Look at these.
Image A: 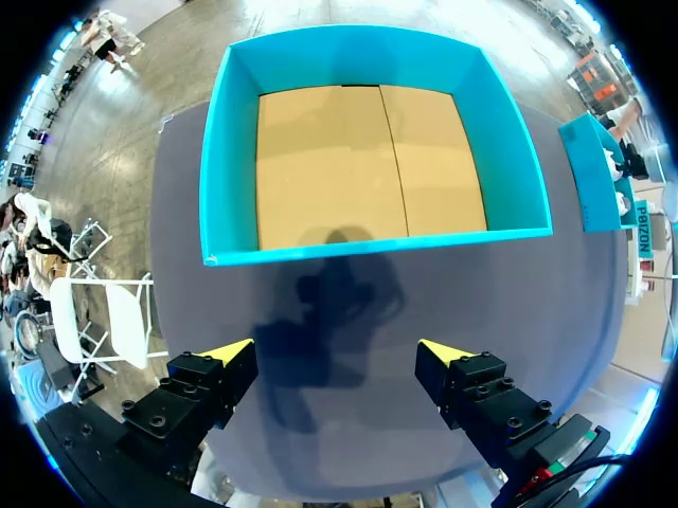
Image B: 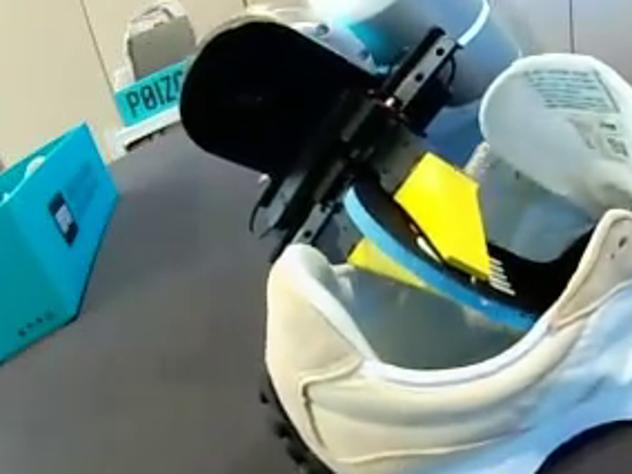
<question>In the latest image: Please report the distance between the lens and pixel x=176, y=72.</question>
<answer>163.7 cm</answer>
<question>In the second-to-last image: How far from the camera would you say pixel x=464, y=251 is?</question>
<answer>31.0 cm</answer>
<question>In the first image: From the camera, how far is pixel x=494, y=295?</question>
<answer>31.1 cm</answer>
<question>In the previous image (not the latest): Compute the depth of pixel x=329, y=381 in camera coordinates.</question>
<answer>31.3 cm</answer>
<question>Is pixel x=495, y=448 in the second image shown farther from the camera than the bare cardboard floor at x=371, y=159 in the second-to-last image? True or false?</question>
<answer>False</answer>
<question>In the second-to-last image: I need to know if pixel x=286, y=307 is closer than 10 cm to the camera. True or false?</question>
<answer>False</answer>
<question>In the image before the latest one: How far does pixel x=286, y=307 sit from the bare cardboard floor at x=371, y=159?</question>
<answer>25.0 cm</answer>
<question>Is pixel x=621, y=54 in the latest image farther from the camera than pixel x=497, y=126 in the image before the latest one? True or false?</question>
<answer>True</answer>
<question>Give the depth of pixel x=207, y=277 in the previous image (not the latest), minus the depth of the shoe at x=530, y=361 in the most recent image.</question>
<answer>17.9 cm</answer>
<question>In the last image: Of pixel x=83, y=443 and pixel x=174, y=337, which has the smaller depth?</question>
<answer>Pixel x=83, y=443</answer>
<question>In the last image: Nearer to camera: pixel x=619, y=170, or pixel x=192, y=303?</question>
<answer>Pixel x=619, y=170</answer>
